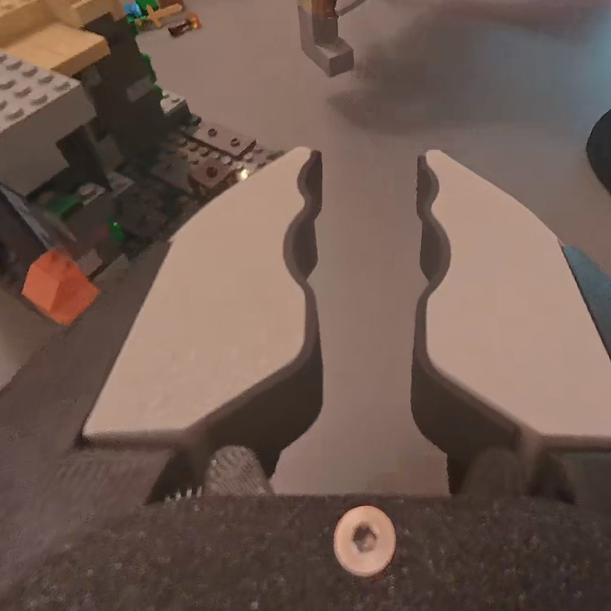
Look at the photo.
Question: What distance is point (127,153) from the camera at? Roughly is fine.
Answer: Roughly 27 cm

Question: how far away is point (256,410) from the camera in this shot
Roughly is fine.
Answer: Roughly 7 cm

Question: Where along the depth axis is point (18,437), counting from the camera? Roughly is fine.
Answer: Roughly 7 cm

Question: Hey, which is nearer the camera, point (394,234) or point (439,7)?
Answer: Point (394,234)

